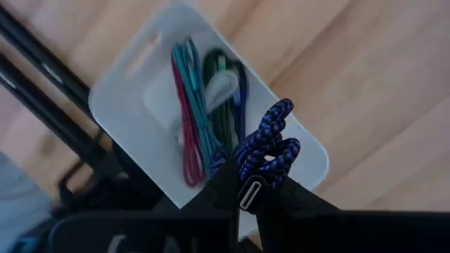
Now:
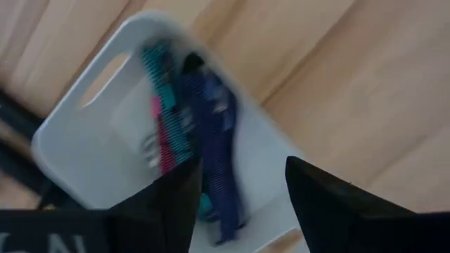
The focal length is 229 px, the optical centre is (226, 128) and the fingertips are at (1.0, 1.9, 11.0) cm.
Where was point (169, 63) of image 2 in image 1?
[195, 49]
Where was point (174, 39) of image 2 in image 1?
[199, 31]
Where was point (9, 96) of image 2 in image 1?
[69, 70]
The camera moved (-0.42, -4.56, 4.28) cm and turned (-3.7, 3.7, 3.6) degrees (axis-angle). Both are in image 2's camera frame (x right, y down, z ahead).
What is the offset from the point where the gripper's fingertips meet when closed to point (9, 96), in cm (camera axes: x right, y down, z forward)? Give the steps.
In image 1: (69, 70)
Lens distortion: small
Without the rotation = (69, 70) rotated by (3.7, -3.7, -3.6) degrees = (39, 62)
Parallax in y = 62 - 96 = -34 px
Pixels from centre = 62 - 128 = -66 px
Depth = (focal length × move down - pixels from centre × move ahead) / parallax = (229 × (-4.56) - (-66) × 4.28) / (-34) = (-1044.24 - (-282.48)) / (-34) = -761.76 / (-34) = 22.4 cm
Right of the camera ≈ -21.6 cm
Down from the camera ≈ -3.2 cm
Offset = (right, down, depth) - fingertips = (-21.6, -3.2, 22.4) - (1.0, 1.9, 11.0) = (-22.6, -5.1, 11.4) cm
Between the fingers? no
